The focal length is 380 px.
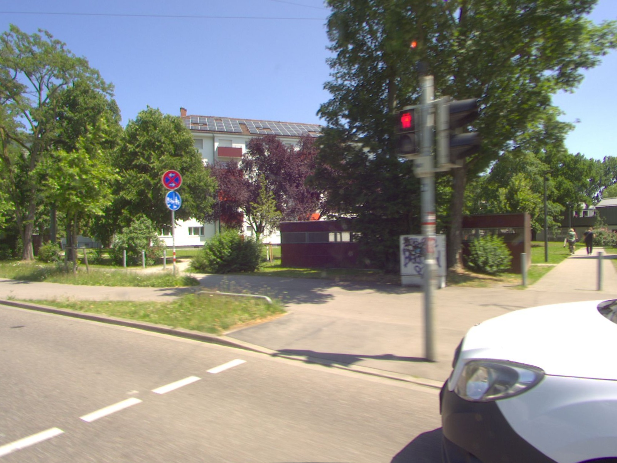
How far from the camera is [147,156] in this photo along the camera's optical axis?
25.0 metres

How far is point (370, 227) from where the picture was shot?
12.5 m

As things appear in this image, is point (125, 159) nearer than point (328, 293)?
No

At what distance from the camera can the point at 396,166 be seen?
39.4ft

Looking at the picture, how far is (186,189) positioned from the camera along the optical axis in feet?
81.6

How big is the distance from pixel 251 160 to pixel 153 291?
22496mm

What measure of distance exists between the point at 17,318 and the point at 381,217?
31.9 ft

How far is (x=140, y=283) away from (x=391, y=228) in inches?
320

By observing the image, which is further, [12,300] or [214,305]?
[12,300]

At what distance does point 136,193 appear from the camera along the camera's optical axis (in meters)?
23.6

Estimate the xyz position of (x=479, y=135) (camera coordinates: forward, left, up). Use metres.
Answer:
(4.19, -1.90, 1.02)

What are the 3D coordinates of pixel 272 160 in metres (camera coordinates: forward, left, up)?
(28.43, 2.67, 5.11)

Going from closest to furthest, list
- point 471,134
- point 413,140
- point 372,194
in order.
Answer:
point 471,134, point 413,140, point 372,194

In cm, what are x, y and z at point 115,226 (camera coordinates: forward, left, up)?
(2498, 1263, 30)

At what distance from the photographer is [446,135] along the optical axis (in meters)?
4.30

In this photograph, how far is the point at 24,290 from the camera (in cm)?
1139

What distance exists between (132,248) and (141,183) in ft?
15.9

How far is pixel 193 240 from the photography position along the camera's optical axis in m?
47.7

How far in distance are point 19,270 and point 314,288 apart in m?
12.9

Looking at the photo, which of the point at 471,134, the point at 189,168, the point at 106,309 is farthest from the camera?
the point at 189,168

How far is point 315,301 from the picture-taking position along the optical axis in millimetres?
8486

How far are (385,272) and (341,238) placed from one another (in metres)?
4.95
